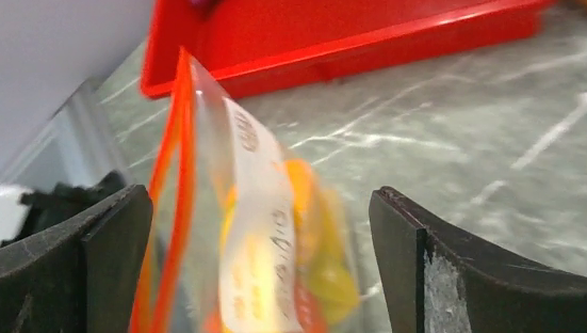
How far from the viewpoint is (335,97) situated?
0.499 m

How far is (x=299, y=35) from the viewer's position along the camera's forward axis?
1.790 feet

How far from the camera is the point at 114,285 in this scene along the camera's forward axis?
4.29 inches

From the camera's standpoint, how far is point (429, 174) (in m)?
0.429

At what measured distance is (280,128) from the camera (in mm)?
521

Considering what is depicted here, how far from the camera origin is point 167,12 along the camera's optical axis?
576 millimetres

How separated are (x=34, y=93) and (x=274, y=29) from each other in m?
0.402

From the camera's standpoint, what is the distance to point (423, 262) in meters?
0.090

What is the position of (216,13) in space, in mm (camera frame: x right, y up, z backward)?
(-107, 212, -625)

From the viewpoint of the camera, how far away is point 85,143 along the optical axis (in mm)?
668

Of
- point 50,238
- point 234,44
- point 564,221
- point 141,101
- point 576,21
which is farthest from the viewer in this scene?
point 141,101

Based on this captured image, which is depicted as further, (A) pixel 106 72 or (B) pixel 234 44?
(A) pixel 106 72

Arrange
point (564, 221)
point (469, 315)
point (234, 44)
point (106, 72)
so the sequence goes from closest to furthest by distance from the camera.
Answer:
1. point (469, 315)
2. point (564, 221)
3. point (234, 44)
4. point (106, 72)

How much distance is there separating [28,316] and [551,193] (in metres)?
0.395

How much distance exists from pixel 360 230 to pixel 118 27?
49.6 cm

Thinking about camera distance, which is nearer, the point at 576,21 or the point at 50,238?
the point at 50,238

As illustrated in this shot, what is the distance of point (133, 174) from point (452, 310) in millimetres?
585

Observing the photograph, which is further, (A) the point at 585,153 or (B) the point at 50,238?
(A) the point at 585,153

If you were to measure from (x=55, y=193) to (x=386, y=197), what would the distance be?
1.366ft

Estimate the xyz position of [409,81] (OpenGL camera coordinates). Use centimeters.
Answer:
(11.6, 8.6, -46.5)

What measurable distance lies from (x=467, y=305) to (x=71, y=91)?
77.2cm

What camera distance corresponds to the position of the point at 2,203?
1.391ft

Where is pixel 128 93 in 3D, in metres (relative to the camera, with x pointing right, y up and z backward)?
(-0.244, 0.108, -0.667)
